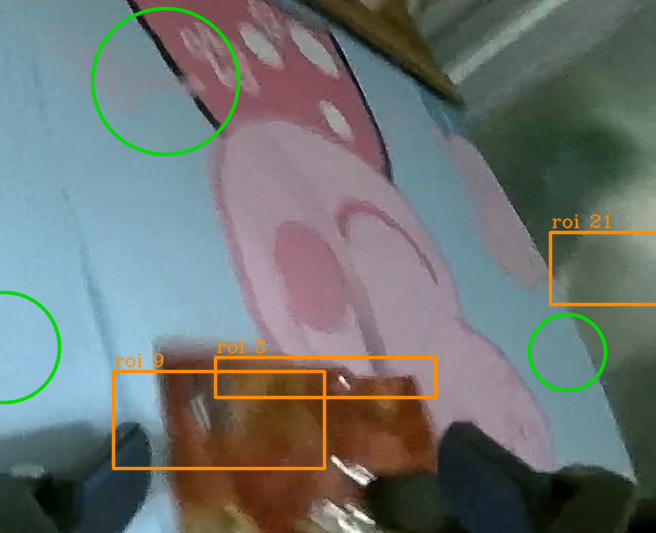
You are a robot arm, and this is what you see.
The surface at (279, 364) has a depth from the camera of 20.4 cm.
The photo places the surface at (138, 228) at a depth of 20.1 cm.
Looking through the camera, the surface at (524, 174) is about 67.0 cm away.
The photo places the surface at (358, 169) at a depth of 34.8 cm.
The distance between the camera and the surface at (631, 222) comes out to 61.1 cm.
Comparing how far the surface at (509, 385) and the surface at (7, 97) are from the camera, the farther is the surface at (509, 385).
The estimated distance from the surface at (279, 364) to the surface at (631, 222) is 51.0 cm.
